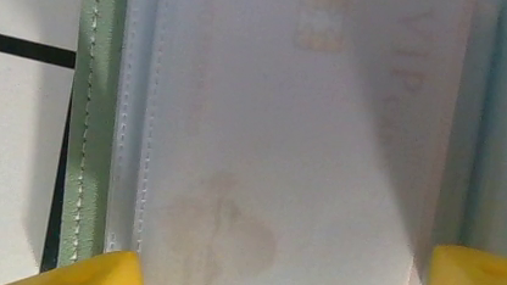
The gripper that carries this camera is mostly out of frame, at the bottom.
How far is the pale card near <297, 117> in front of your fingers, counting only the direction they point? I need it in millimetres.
9 mm
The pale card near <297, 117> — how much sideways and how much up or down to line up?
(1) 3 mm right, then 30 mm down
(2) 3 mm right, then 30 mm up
2
